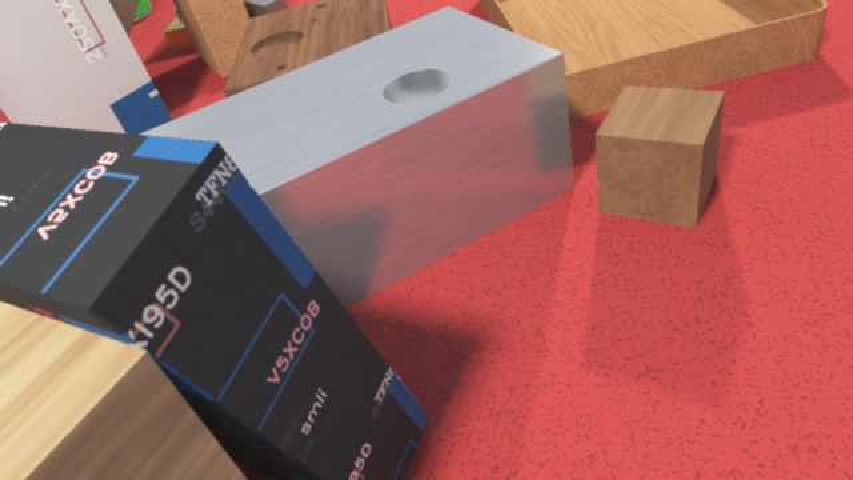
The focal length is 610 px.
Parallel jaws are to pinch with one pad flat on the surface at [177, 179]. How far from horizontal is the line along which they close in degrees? 78
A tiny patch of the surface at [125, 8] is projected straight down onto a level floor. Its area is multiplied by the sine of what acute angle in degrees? 0
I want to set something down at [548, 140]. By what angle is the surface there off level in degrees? 90
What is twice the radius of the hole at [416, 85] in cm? 2.6
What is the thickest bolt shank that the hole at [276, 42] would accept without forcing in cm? 3.1
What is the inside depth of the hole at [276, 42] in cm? 0.4
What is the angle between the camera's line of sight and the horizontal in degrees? 39
